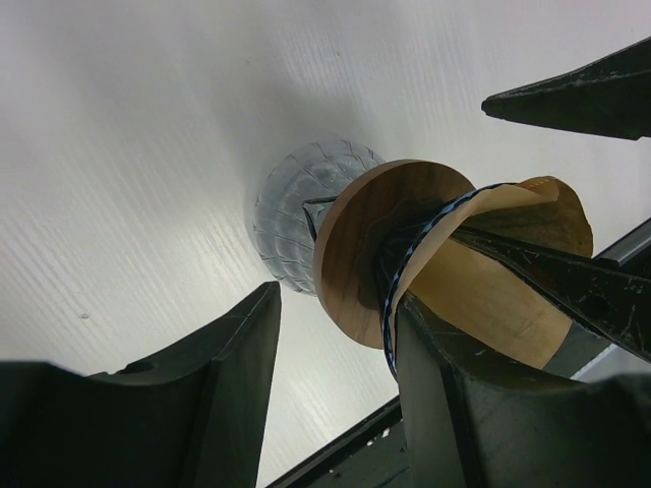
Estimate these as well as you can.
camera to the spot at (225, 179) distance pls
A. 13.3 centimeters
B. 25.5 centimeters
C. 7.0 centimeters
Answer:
B. 25.5 centimeters
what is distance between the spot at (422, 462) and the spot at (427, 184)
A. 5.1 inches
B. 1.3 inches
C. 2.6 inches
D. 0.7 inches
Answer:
A. 5.1 inches
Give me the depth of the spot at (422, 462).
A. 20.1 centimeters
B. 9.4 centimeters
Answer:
B. 9.4 centimeters
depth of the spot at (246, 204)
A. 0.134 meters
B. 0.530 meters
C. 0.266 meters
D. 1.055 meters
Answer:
C. 0.266 meters
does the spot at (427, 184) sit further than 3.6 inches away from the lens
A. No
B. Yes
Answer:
B. Yes
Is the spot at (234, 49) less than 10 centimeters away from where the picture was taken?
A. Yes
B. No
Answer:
B. No
